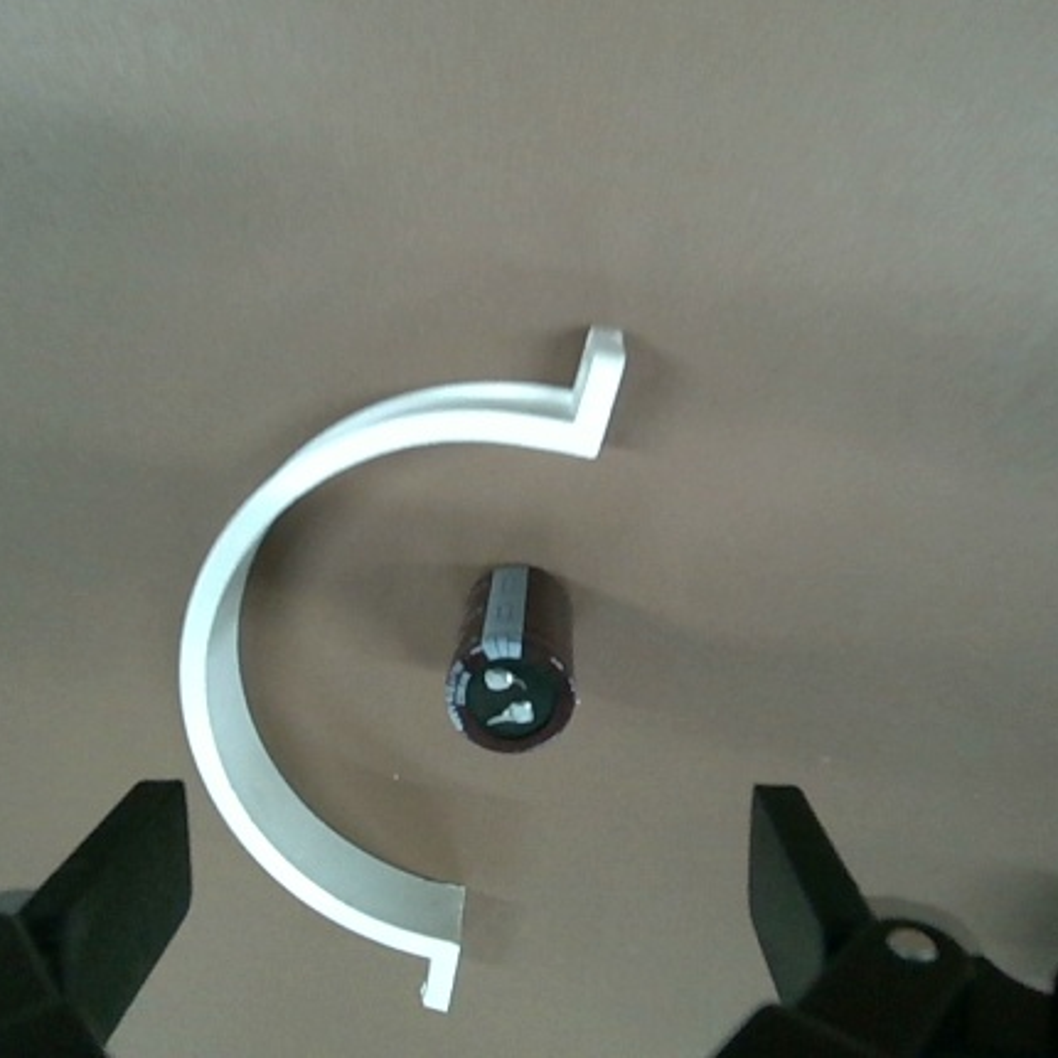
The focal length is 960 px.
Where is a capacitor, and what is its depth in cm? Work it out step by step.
Location: (508, 687)
Edge pixels: (453, 658), (572, 658)
Apparent size = 572 − 453 = 119 px
True size ≈ 2.7 cm
Distance = focal length × true size / apparent size = 960 × 2.7 / 119 = 21.8 cm
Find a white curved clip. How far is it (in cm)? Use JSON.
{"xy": [409, 911], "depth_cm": 27.2}
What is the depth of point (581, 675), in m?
0.266
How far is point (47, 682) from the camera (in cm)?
27.3
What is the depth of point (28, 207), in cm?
23.5
